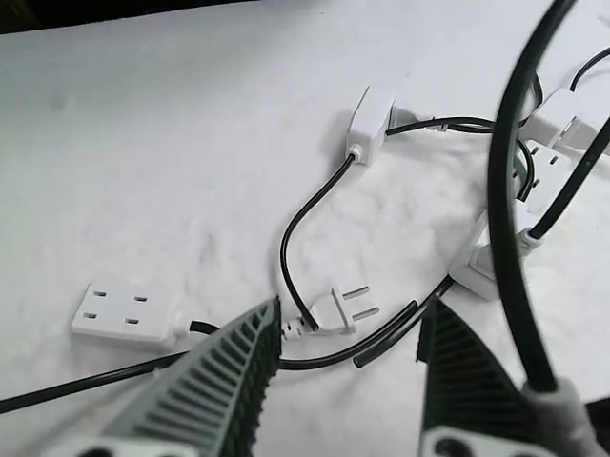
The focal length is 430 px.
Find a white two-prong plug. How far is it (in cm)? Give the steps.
Pixel: (337, 311)
Opposite edges: (327, 295), (331, 335)
Span in the image = √((331 − 327)² + (335 − 295)²) = 40 px
True span ≈ 2.1 cm
Depth = focal length × true span / span in the image = 430 × 2.1 / 40 = 22.6 cm
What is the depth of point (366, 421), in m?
0.20
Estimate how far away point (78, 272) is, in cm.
25.2
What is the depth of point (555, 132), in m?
0.27
